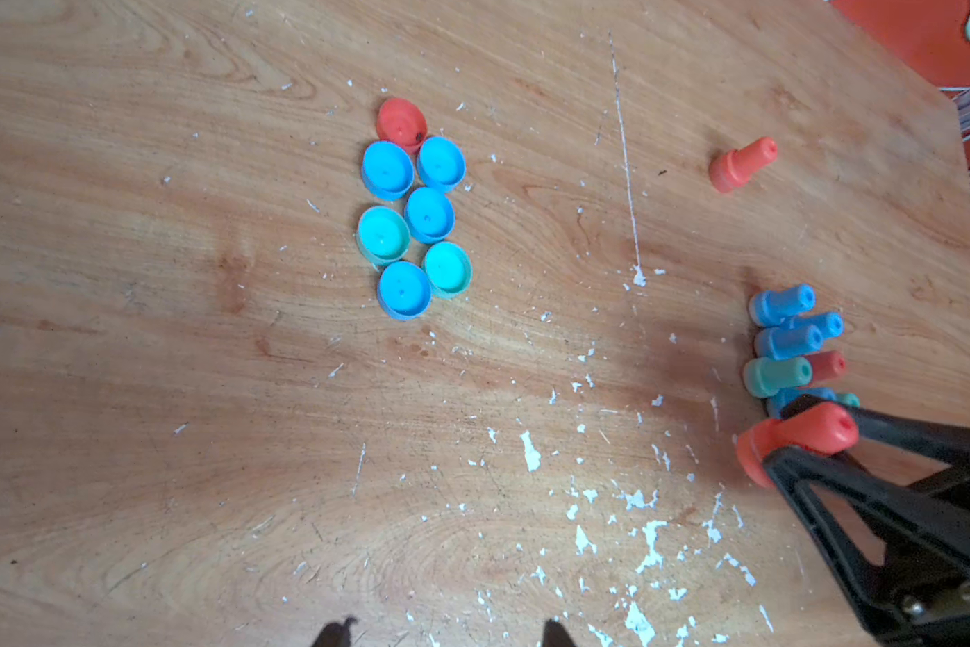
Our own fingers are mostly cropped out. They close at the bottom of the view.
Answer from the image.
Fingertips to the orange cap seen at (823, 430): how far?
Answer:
Roughly 18.2 centimetres.
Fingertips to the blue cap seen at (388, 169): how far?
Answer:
Roughly 21.2 centimetres.
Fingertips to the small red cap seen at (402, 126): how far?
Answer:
Roughly 23.6 centimetres.
